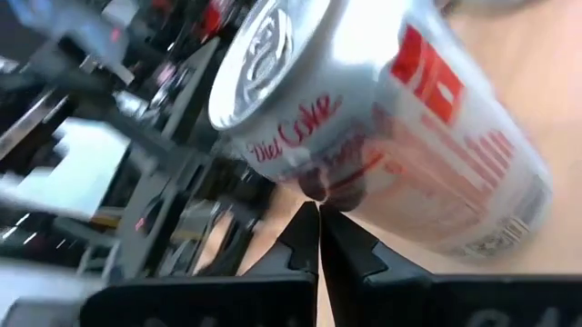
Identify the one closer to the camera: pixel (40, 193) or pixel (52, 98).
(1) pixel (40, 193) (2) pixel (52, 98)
2
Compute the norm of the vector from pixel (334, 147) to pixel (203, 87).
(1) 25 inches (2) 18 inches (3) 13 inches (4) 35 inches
4
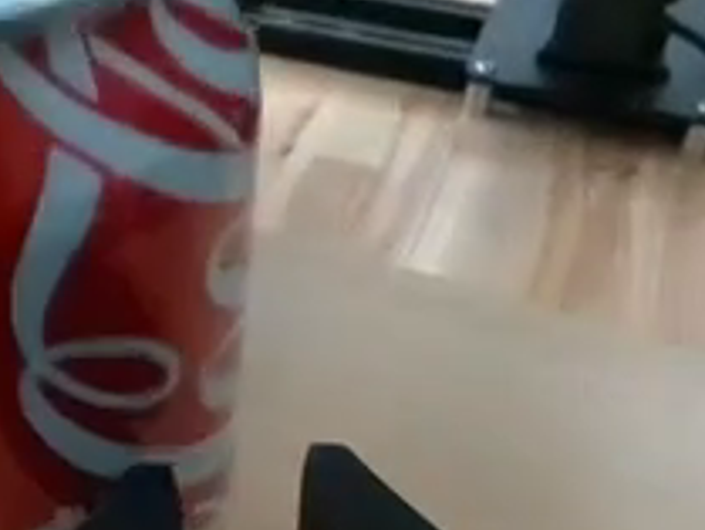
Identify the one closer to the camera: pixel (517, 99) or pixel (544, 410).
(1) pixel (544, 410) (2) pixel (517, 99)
1
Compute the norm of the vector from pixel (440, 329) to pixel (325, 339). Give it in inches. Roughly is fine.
1 inch
